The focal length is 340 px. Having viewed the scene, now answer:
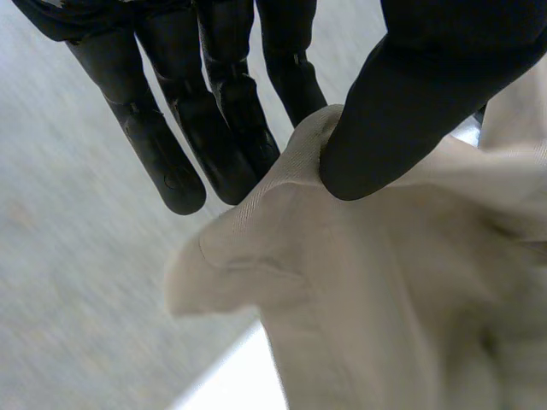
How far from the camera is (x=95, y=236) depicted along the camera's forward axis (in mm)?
552

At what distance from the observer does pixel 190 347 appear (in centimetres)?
60.1

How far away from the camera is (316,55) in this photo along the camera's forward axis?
76.9 centimetres

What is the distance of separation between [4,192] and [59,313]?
20.4 cm

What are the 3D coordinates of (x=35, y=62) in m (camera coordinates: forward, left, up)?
(0.535, 0.384, 0.234)

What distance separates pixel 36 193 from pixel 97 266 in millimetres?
148

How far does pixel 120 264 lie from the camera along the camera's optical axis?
0.564 metres

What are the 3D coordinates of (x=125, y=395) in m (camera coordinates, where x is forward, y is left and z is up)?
(0.552, 0.247, -0.311)

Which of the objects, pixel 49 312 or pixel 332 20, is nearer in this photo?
pixel 49 312

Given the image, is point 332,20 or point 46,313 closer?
point 46,313

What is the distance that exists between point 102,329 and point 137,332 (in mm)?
55

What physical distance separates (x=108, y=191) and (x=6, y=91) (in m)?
0.209

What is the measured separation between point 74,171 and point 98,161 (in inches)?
1.55

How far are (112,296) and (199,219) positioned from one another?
19.5 cm

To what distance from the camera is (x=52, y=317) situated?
1.700ft

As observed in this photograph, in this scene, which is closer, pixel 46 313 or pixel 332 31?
pixel 46 313

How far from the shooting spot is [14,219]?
1.664 feet

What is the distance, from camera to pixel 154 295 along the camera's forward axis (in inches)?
22.94

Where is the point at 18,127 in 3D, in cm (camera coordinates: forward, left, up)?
(51.9, 39.9, 12.5)

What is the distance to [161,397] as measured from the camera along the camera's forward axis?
1.859ft

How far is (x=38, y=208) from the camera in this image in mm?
521
